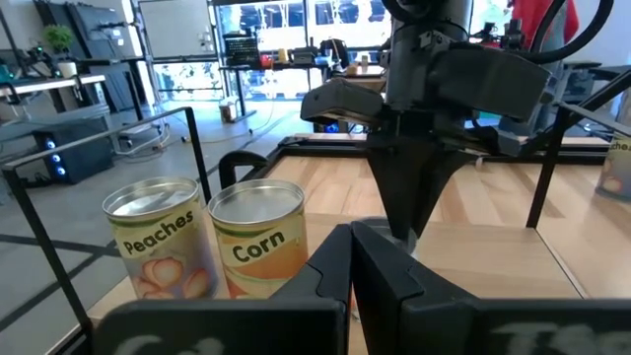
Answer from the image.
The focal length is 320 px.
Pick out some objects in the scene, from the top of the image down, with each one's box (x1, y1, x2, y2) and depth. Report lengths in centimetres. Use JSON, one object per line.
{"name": "whiteboard", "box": [140, 0, 216, 58], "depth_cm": 396.7}
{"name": "green potted plant", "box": [43, 25, 77, 78], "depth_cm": 345.3}
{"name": "black metal frame", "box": [2, 106, 212, 346], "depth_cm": 21.2}
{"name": "black computer tower", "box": [33, 118, 113, 184], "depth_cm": 277.6}
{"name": "peaches can", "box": [103, 178, 218, 299], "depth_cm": 22.9}
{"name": "corn can", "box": [208, 179, 308, 299], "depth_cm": 20.4}

